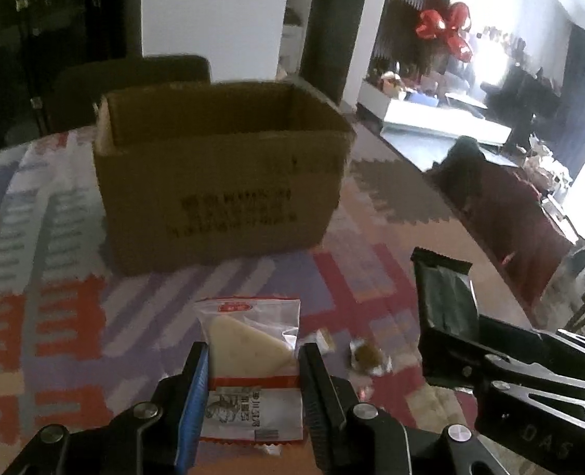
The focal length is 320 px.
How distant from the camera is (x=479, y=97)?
2.892m

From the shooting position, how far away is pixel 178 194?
25.6 cm

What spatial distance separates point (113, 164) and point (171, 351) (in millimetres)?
169

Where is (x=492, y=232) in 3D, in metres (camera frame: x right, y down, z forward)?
(0.427, -0.022, 0.583)

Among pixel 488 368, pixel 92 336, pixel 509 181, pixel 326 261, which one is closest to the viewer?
pixel 488 368

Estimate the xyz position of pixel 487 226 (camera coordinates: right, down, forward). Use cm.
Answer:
(41.9, -3.4, 59.6)

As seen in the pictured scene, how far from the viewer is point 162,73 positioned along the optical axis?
0.586m

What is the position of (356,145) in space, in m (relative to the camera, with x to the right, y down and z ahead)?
(0.128, -0.183, 0.610)

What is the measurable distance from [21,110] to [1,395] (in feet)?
4.845

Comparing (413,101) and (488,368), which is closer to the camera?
(488,368)

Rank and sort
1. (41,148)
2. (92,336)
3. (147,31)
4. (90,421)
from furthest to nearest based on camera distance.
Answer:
(147,31)
(41,148)
(92,336)
(90,421)

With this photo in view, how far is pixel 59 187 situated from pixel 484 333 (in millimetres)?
533

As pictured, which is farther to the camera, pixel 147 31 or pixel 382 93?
pixel 382 93

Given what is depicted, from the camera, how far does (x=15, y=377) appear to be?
0.632 ft

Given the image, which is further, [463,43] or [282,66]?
[282,66]

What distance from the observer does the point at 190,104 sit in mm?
337

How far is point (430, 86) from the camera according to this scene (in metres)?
2.306

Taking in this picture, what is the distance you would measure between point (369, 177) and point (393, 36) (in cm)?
234.2

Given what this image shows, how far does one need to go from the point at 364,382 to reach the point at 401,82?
2384 millimetres

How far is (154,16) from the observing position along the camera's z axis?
37.40 inches

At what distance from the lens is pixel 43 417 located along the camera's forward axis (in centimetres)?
17.9

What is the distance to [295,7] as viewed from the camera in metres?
2.962

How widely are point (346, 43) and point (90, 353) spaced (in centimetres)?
315.2
